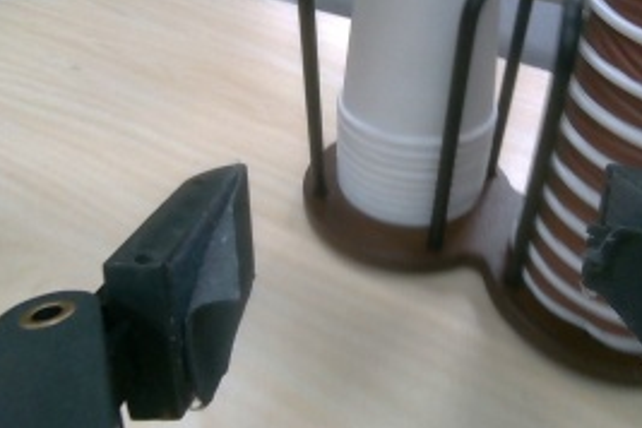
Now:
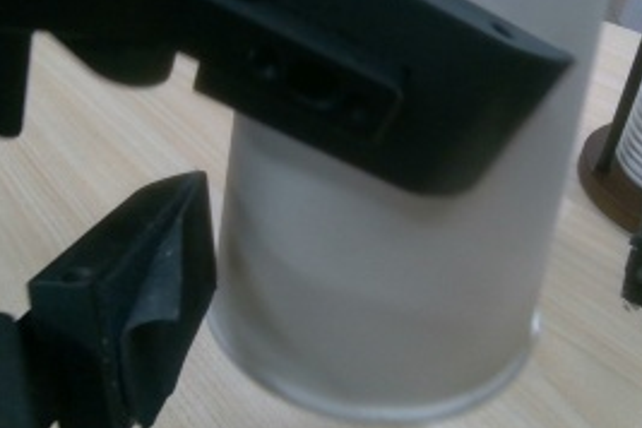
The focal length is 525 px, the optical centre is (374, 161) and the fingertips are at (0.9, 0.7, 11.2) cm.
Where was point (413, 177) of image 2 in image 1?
out of view
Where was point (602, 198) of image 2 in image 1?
[323, 225]
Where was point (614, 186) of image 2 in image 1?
[336, 211]
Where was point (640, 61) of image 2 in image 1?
[310, 73]
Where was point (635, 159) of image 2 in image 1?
[348, 182]
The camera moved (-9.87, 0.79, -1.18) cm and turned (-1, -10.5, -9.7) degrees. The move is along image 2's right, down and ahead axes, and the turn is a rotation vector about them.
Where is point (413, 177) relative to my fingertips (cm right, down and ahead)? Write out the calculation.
In image 1: out of view, so can't triangulate
Estimated depth ≈ 7.8 cm
Right of the camera = (x - centre x) × depth / focal length = (413 - 374) × 7.8 / 525 = 0.6 cm
Down from the camera = (y - centre y) × depth / focal length = (177 - 161) × 7.8 / 525 = 0.2 cm
Offset = (right, down, depth) - fingertips = (0.6, 0.2, 7.8) - (0.9, 0.7, 11.2) = (-0.3, -0.5, -3.4) cm
Would the fingertips close on that exact spot? maybe
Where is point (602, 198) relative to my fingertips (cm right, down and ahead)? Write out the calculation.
In image 1: (323, 225)
Lens distortion: small
Corrected for the turn = (323, 225) rotated by (1, 10.5, 9.7) degrees = (410, 214)
Disparity in x = 410 - 602 = -192 px
Pixels from centre = 410 - 374 = 36 px
Depth = (focal length × move right - pixels from centre × move ahead) / disparity = (525 × (-9.87) - 36 × (-1.18)) / (-192) = (-5181.75 - (-42.48)) / (-192) = -5139.27 / (-192) = 26.8 cm
Right of the camera = (x - centre x) × depth / focal length = (602 - 374) × 26.8 / 525 = 11.6 cm
Down from the camera = (y - centre y) × depth / focal length = (198 - 161) × 26.8 / 525 = 1.9 cm
Offset = (right, down, depth) - fingertips = (11.6, 1.9, 26.8) - (0.9, 0.7, 11.2) = (10.7, 1.2, 15.6) cm
Would the fingertips close on that exact spot? no
